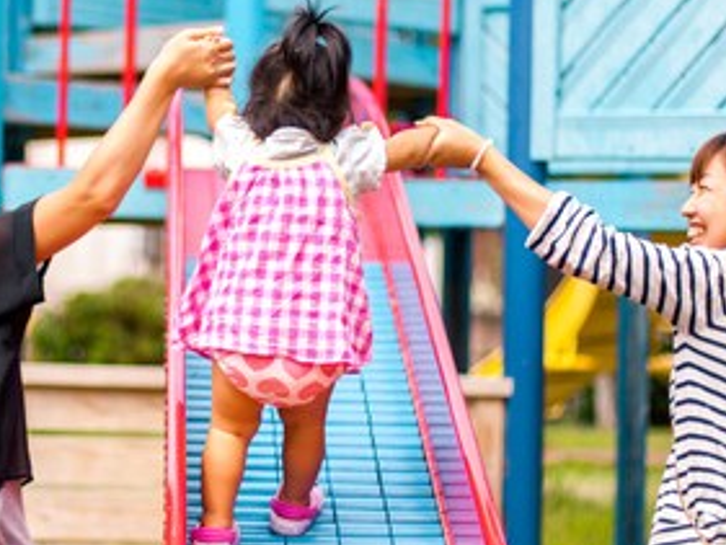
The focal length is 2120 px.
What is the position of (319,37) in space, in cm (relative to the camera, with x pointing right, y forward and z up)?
(-9, 435, 48)

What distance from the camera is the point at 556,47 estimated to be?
6.27 meters

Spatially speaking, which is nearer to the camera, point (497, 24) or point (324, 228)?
point (324, 228)

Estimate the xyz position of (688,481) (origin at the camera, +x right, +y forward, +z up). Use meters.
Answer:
(0.53, 3.50, -0.34)

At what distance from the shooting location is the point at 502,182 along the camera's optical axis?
3674 millimetres

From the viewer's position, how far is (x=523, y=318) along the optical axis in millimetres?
6493

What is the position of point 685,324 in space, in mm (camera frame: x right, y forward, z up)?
(530, 3513, -84)

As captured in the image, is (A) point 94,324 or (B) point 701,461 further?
(A) point 94,324

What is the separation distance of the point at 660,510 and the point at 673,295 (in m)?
0.36

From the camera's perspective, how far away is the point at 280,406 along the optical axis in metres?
4.32

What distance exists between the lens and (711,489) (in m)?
3.48

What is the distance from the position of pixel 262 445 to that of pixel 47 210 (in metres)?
1.68

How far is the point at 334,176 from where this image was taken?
437 cm

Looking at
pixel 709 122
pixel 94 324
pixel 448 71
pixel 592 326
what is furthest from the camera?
pixel 94 324

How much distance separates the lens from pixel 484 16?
291 inches

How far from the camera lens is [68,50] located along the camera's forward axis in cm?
714

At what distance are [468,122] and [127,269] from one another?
63.2 ft

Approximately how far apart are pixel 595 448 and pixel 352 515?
12.8 meters

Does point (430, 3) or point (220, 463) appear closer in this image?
point (220, 463)

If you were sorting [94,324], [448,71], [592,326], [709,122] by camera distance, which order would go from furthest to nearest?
[94,324] → [592,326] → [448,71] → [709,122]

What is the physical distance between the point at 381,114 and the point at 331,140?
51.3 inches

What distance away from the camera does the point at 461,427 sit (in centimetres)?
467

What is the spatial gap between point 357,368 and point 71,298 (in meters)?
14.1
